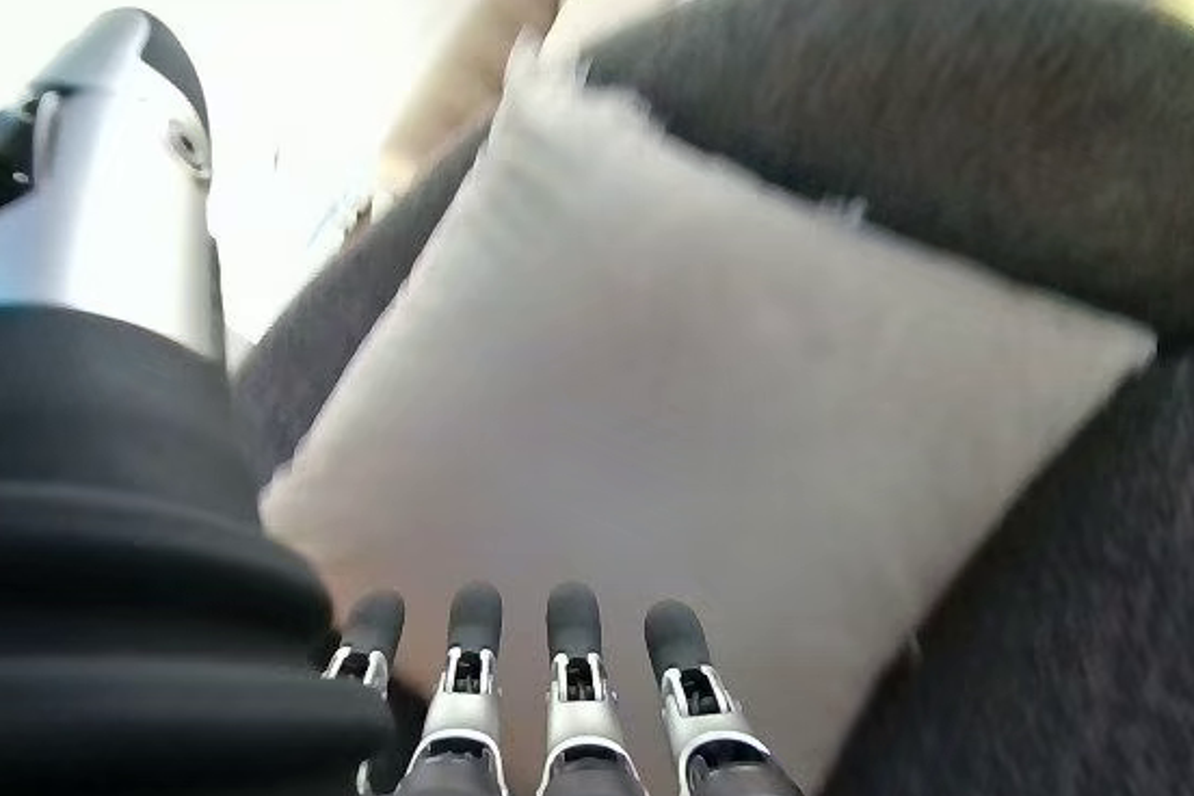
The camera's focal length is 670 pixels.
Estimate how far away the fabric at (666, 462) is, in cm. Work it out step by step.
Actual size: about 33.1 cm
Edges: (399, 303), (922, 614)
Size in the image = sqrt((922 - 399)^2 + (614 - 303)^2) = 608 px
Distance = focal length * actual size / size in the image = 670 * 33.1 / 608 = 36.5 cm
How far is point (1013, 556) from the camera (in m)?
0.339
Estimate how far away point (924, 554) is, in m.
0.340
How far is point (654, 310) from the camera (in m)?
0.360
